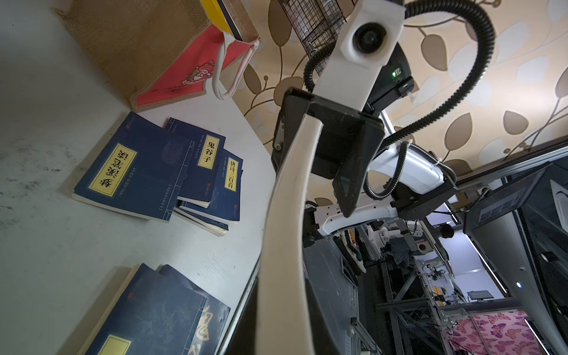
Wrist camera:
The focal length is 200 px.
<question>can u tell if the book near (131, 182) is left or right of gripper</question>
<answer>left</answer>
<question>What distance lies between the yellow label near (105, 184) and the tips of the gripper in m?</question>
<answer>about 0.343m</answer>
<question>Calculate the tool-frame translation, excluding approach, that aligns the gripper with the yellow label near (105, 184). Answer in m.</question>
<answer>left by 0.271m, then down by 0.057m</answer>
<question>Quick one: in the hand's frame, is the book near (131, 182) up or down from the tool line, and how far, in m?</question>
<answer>down by 0.068m</answer>
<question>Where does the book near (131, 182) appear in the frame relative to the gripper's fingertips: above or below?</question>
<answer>above</answer>
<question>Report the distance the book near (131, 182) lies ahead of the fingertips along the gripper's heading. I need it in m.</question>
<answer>about 0.225m</answer>
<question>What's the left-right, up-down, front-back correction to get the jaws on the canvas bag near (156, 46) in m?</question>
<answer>left by 0.218m, then up by 0.122m, then forward by 0.338m</answer>
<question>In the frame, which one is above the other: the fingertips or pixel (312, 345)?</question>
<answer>the fingertips</answer>
